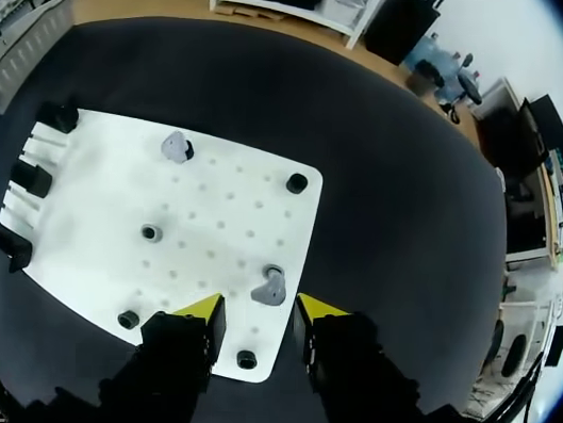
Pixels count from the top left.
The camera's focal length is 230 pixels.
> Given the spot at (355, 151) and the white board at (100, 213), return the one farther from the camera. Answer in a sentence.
It would be the spot at (355, 151).
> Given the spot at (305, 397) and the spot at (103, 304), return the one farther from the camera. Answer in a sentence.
It would be the spot at (305, 397).
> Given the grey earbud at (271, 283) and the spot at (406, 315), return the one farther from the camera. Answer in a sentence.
It would be the spot at (406, 315).
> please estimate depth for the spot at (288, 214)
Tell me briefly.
6.0 in from the camera.
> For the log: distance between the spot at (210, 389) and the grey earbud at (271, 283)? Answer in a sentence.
I get 4.0 in.
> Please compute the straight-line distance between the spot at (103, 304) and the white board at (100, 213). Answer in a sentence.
I'd say 2.5 in.
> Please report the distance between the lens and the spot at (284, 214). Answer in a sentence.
It's roughly 6.0 in from the lens.
